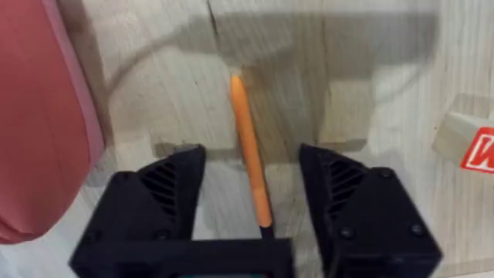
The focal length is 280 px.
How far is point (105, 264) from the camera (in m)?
0.094
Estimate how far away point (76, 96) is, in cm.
16.5
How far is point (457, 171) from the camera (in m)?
0.214
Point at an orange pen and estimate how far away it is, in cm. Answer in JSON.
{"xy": [250, 147], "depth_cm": 19.7}
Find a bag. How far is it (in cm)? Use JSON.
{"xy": [38, 116], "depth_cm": 13.6}
